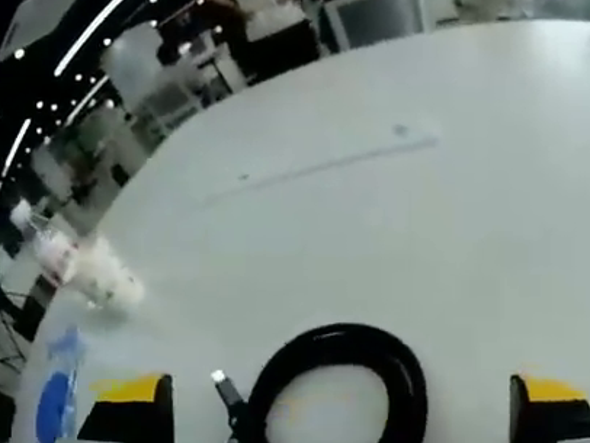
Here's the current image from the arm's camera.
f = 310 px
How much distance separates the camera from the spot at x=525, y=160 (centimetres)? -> approx. 19.8 cm
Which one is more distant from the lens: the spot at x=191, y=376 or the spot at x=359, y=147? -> the spot at x=359, y=147
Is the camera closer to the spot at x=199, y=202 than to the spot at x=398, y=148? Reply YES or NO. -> NO
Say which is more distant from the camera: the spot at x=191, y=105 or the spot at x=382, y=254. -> the spot at x=191, y=105
